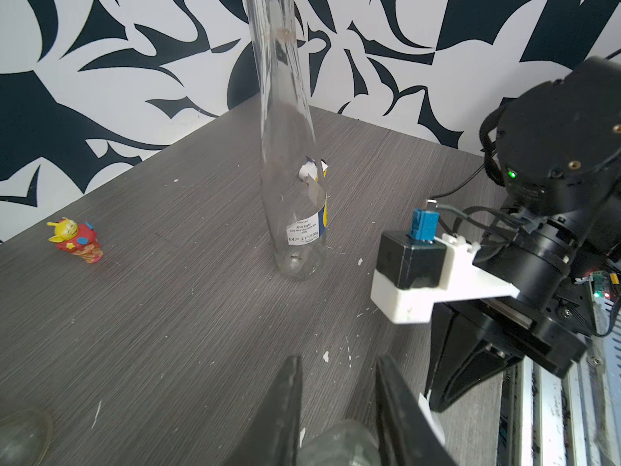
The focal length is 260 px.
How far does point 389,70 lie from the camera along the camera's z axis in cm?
60.9

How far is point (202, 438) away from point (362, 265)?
26.2 cm

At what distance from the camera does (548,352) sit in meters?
0.149

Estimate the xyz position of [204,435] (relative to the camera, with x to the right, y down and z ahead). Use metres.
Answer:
(-0.104, 0.189, 0.279)

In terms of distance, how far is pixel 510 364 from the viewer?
0.190m

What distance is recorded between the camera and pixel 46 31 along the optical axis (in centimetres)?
41.8

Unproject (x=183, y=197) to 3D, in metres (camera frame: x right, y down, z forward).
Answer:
(-0.230, -0.062, 0.504)

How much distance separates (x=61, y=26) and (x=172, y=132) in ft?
0.739

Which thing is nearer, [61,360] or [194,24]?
[61,360]

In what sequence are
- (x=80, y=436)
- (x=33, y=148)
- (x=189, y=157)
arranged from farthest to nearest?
(x=189, y=157) > (x=33, y=148) > (x=80, y=436)

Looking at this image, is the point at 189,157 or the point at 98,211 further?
the point at 189,157

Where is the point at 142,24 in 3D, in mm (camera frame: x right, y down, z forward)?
(-312, -367, 510)

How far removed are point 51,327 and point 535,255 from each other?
518mm

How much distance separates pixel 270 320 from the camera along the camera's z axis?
0.350 m

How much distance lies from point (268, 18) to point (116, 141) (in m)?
0.500

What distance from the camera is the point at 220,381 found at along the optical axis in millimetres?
309

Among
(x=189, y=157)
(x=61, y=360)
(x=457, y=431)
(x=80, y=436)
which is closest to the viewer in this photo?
(x=457, y=431)

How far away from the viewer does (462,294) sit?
15.1cm

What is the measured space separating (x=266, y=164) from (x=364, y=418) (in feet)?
0.756

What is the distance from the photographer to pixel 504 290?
15.8 centimetres

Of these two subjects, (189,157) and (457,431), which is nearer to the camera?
(457,431)

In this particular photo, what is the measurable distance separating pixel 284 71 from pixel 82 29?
0.462 metres

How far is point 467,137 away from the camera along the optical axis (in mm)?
609
